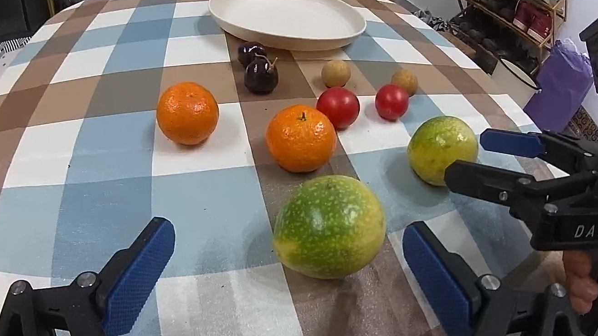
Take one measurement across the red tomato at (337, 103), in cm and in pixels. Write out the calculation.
True size ≈ 3.7 cm
Edge pixels: (324, 91), (354, 120)
Size in the image = √((354 - 324)² + (120 - 91)²) = 42 px
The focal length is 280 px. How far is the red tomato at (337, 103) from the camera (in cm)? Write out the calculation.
Distance = focal length × true size / size in the image = 280 × 3.7 / 42 = 24.7 cm
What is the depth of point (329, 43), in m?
0.335
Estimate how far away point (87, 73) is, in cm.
27.6
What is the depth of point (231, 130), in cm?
24.1
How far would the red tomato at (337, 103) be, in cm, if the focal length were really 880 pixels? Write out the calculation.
Distance = focal length × true size / size in the image = 880 × 3.7 / 42 = 77.5 cm
